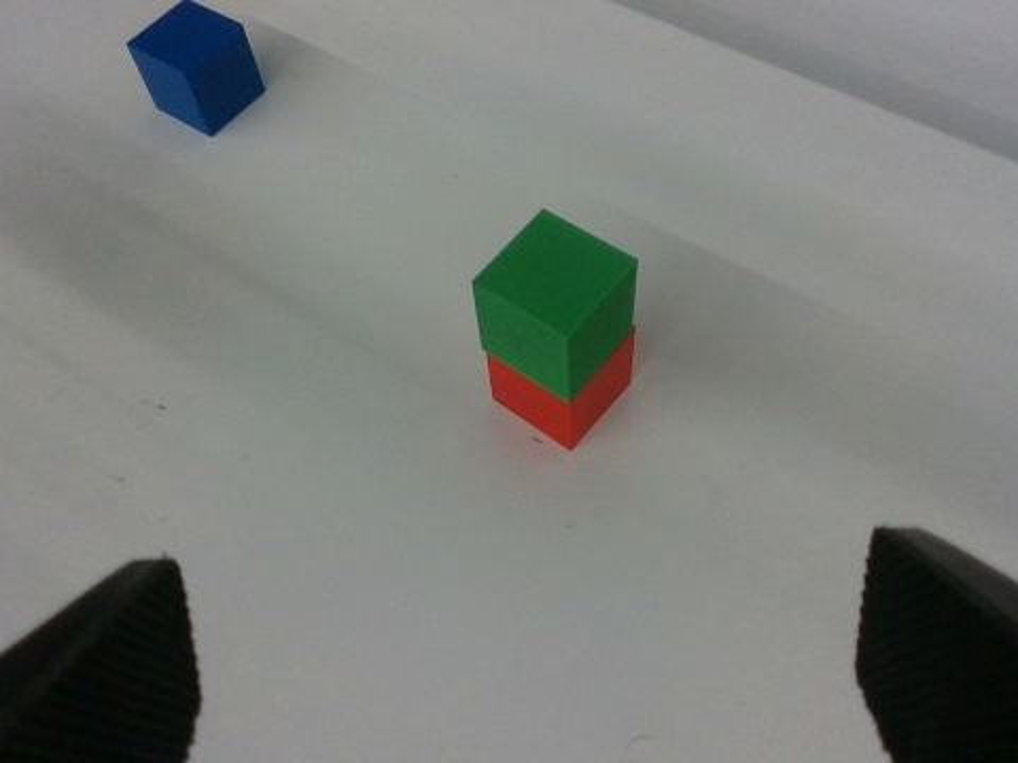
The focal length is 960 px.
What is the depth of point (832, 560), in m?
0.42
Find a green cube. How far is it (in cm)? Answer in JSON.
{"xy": [556, 287], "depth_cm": 38.8}
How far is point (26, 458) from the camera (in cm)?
47.1
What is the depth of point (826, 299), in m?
0.49
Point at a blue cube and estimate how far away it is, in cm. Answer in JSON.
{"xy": [191, 51], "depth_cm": 55.5}
